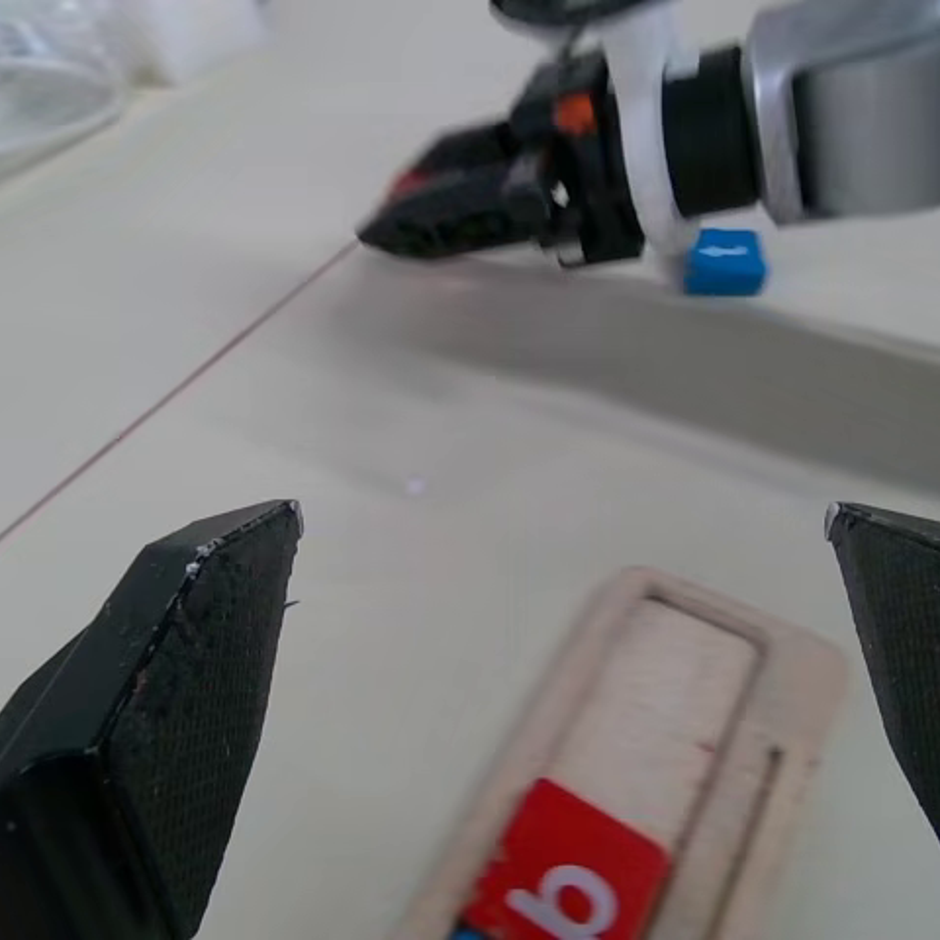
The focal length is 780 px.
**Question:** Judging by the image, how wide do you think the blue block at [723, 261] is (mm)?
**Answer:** 28mm.

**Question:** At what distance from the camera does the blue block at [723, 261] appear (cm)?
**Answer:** 26.8cm.

